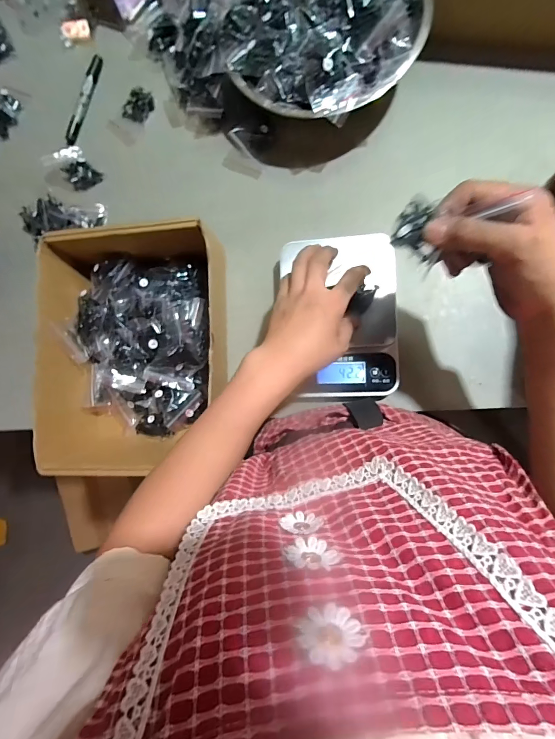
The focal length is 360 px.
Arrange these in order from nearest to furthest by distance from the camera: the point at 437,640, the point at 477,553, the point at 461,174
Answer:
the point at 437,640, the point at 477,553, the point at 461,174

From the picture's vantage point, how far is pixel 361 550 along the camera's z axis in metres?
0.204

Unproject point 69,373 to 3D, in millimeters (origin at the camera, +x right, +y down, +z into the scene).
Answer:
(-273, 5, 471)

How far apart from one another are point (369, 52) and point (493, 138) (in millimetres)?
197

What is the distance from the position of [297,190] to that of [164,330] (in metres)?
0.271

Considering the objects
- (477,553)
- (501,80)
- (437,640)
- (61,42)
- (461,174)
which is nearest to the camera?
(437,640)

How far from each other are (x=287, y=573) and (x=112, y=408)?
1.275ft

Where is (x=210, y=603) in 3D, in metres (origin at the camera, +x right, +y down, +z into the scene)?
(-0.032, 0.113, 0.173)

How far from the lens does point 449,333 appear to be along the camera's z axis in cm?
46.9

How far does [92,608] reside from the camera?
0.222m

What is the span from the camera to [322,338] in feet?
1.186

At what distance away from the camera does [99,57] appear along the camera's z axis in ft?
1.763

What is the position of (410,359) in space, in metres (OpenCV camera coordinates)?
(0.173, -0.013, 0.466)

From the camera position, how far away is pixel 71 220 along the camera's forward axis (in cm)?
51.8

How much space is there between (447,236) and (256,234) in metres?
0.309

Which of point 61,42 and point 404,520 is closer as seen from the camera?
point 404,520

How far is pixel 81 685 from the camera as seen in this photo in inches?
7.25

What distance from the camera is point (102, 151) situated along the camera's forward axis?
53.5 centimetres

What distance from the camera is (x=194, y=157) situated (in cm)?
52.0

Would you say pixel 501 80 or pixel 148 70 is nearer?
pixel 501 80

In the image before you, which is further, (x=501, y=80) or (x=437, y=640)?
(x=501, y=80)

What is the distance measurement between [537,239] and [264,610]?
291mm

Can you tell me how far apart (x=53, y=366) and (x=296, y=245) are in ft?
1.123
